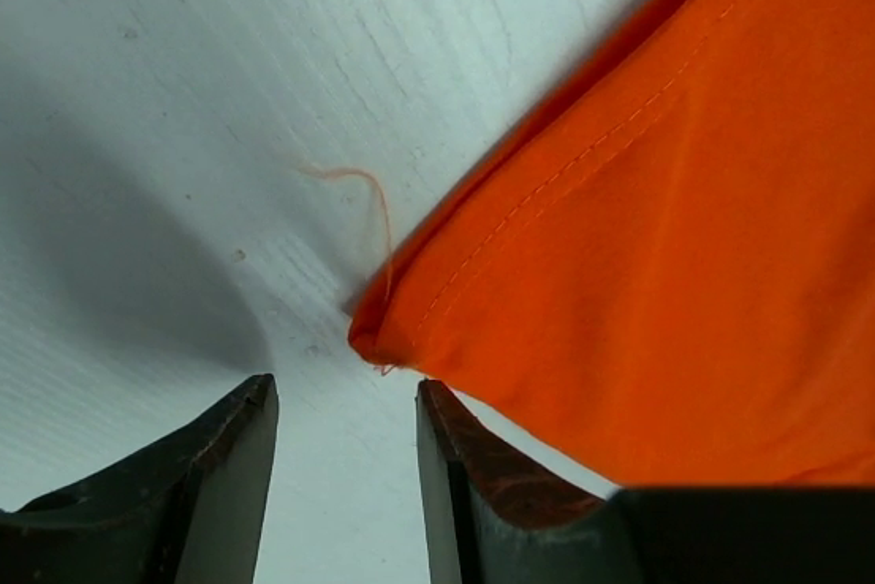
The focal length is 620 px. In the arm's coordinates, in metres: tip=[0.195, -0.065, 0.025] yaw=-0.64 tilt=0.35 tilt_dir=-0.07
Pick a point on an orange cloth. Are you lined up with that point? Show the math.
Orange cloth: pixel (651, 279)
Where the gripper would land: (331, 356)
Offset right in the image ≈ 0.087 m
Offset up in the image ≈ 0.011 m
Image right, in the arm's axes = (cos(yaw), sin(yaw)) = (cos(-0.64), sin(-0.64)) = (0.802, -0.597)
Image up, in the arm's axes = (-sin(yaw), cos(yaw)) = (0.597, 0.802)
Move = offset right × image right + offset up × image up = 0.087 × (0.802, -0.597) + 0.011 × (0.597, 0.802) = (0.076, -0.043) m
Goal = tip + move = (0.195, -0.065) + (0.076, -0.043) = (0.271, -0.108) m
Length of the move = √(0.076² + (-0.043)²) = 0.087 m
Lined up (within 0.02 m)? 0.087 ≥ 0.02, so no
